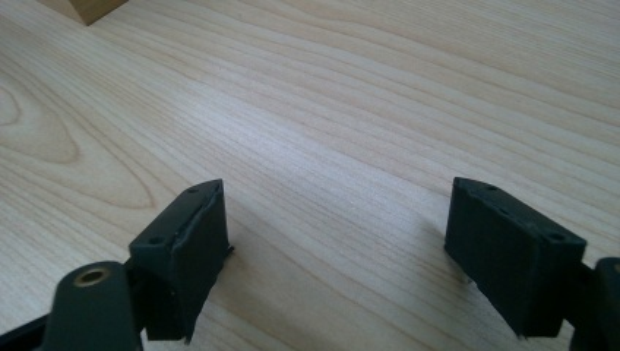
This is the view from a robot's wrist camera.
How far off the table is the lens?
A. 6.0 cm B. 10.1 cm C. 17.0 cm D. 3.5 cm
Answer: B.
